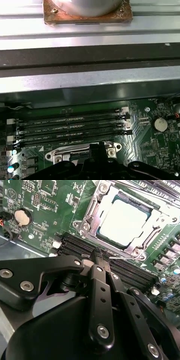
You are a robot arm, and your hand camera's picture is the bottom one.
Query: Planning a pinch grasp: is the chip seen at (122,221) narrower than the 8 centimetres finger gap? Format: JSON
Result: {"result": true}
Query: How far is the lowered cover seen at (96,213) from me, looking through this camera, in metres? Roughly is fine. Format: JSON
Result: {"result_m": 0.16}
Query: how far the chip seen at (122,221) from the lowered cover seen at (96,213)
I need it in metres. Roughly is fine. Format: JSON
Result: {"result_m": 0.03}
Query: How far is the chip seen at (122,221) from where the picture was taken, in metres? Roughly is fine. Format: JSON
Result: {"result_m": 0.16}
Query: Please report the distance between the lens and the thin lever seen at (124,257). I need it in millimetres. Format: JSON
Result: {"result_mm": 196}
